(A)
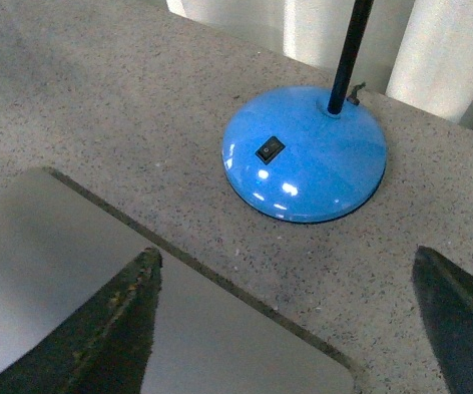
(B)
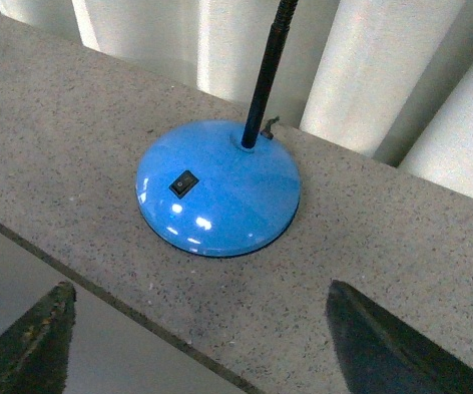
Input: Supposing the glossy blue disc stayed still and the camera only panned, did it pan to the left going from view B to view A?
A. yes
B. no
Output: A.
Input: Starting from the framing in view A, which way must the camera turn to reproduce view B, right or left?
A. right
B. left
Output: A.
